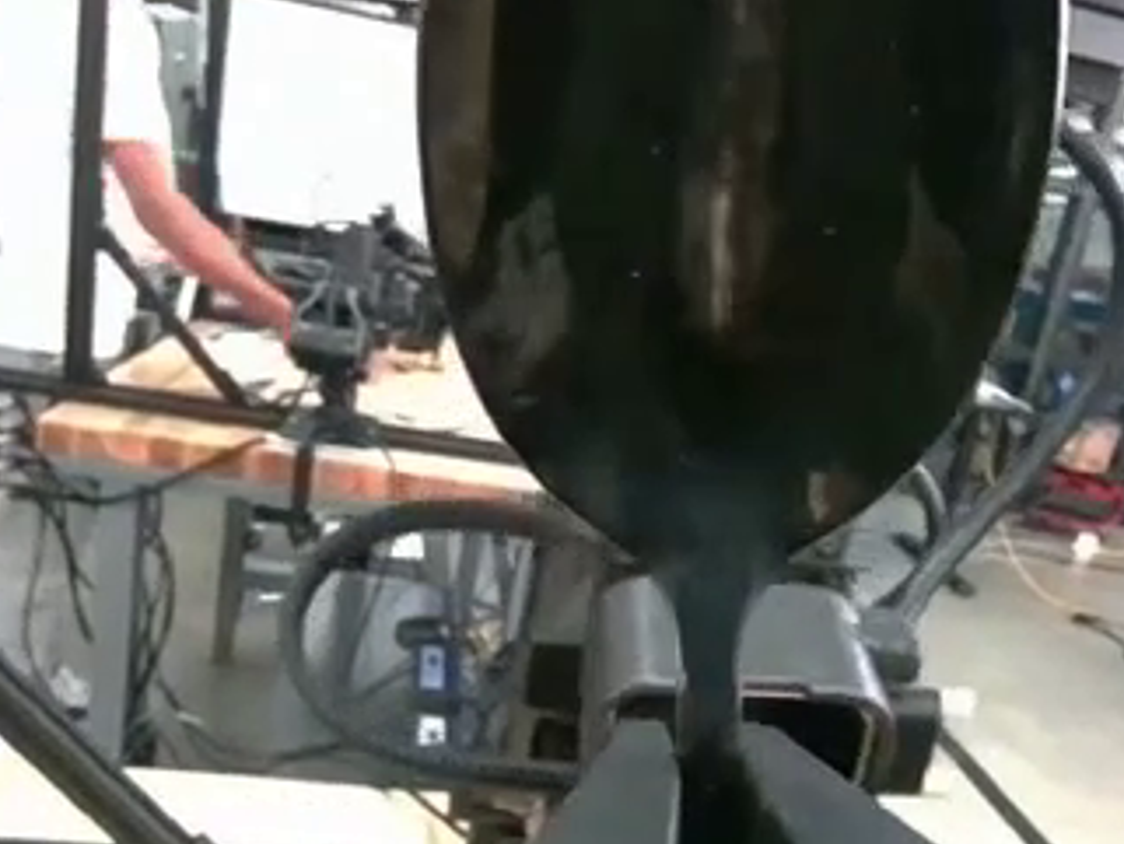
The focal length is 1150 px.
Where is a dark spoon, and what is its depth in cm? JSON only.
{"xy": [733, 145], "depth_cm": 7.6}
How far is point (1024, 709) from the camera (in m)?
3.559
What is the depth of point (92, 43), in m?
1.447
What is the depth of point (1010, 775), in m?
3.058
